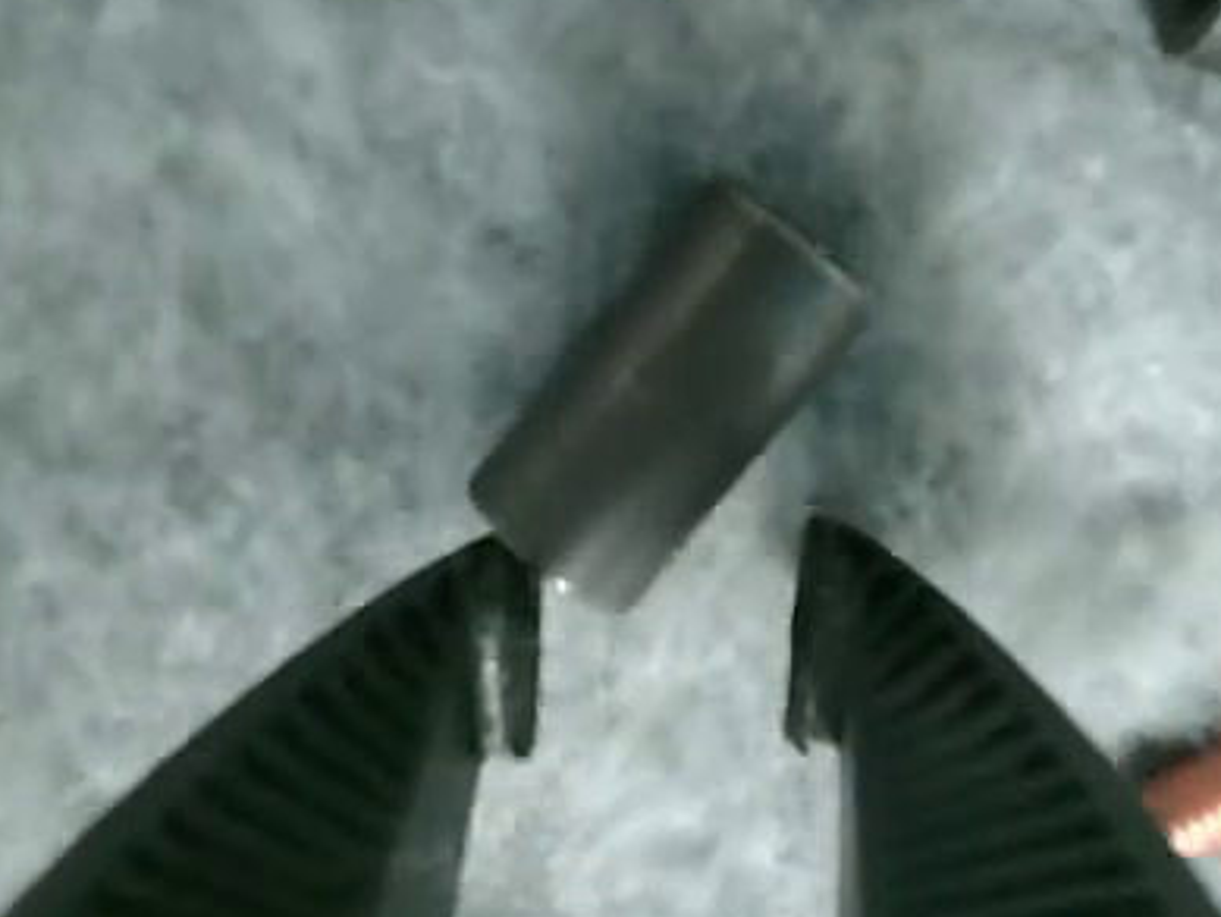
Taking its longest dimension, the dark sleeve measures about 3.5 cm.
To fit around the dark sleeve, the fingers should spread 1.7 cm.
